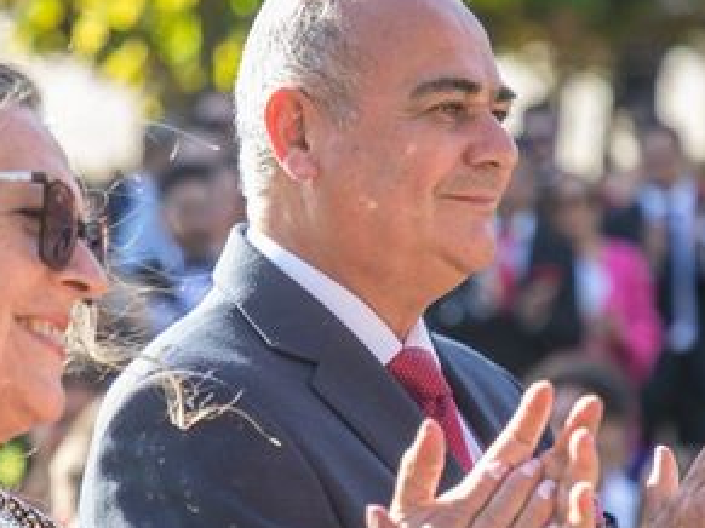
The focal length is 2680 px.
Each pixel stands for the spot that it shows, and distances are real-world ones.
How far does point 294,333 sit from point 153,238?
642 cm

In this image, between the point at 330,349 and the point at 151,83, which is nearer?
the point at 330,349

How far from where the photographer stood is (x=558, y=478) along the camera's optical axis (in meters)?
2.60

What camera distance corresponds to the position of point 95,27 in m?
17.4

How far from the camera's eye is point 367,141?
3.45m

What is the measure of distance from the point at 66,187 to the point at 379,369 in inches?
31.7

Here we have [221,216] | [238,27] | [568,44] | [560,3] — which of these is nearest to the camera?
[221,216]

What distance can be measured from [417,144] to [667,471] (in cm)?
53

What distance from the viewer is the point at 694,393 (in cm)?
1373

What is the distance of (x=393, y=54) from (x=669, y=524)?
716 mm

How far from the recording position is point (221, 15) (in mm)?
16829

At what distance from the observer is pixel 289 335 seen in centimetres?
337

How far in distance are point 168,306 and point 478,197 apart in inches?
191

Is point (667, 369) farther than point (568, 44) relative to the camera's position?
No

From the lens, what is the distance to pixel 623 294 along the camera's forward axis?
42.5 feet

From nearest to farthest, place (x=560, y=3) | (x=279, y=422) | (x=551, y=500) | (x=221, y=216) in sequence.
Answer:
(x=551, y=500) < (x=279, y=422) < (x=221, y=216) < (x=560, y=3)

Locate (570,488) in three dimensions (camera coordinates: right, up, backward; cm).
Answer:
(21, -22, -258)

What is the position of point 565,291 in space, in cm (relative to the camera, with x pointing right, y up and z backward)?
(100, -13, -1255)

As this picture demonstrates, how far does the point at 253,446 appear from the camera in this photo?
318 cm

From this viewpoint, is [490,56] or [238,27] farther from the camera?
[238,27]

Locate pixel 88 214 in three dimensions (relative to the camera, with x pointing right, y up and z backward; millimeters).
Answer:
(-271, 51, -2751)

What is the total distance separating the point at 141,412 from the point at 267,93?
53 centimetres

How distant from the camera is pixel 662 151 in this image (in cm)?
1485
